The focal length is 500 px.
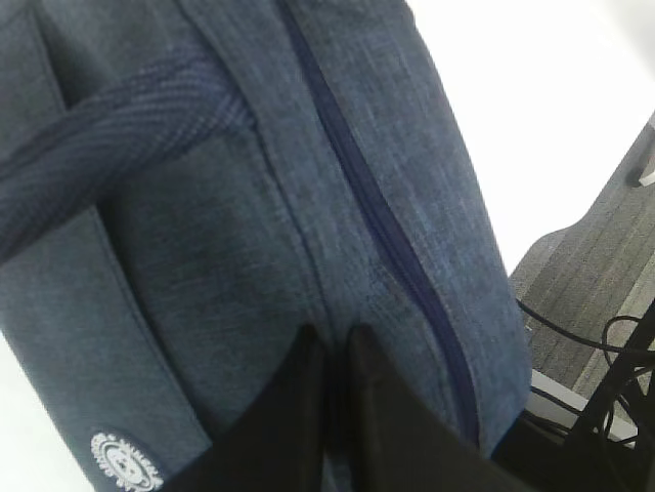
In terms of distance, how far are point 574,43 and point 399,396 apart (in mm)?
497

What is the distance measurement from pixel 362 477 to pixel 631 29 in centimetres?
58.3

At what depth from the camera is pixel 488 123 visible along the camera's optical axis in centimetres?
44.2

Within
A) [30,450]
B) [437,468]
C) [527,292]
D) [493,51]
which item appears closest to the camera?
[437,468]

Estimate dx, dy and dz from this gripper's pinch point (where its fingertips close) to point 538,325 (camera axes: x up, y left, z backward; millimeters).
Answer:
(-205, -527, -1152)

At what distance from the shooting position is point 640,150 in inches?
56.34

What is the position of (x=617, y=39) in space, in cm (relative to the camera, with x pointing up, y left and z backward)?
(18.7, -28.5, -50.0)

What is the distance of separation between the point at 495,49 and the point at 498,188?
0.408ft

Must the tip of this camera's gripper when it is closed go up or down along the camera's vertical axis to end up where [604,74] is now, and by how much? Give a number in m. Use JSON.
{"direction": "up", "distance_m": 0.185}

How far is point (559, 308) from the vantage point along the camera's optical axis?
4.252ft

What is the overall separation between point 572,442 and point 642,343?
4.93 inches

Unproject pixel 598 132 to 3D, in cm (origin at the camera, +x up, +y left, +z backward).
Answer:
(9.1, -25.6, -48.1)

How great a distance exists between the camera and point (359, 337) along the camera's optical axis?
106 millimetres

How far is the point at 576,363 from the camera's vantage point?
129.9 cm

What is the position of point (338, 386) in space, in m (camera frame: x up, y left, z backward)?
(-0.031, -0.002, -0.100)

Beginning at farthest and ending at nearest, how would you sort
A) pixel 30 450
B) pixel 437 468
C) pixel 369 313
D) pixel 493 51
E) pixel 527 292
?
pixel 527 292, pixel 493 51, pixel 30 450, pixel 369 313, pixel 437 468

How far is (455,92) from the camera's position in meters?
0.434

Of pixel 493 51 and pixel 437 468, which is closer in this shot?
pixel 437 468

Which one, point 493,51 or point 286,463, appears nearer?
point 286,463

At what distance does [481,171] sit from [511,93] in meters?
0.080

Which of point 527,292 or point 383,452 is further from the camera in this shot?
point 527,292

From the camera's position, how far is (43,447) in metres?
0.310

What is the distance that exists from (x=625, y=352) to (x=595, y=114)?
22.9 cm

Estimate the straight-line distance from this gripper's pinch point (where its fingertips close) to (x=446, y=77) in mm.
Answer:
367

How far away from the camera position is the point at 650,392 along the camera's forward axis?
0.469m

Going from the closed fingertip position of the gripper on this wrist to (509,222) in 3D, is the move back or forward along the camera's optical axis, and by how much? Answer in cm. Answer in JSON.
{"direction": "forward", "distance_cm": 32.1}

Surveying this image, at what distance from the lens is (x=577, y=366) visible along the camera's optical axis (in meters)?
1.298
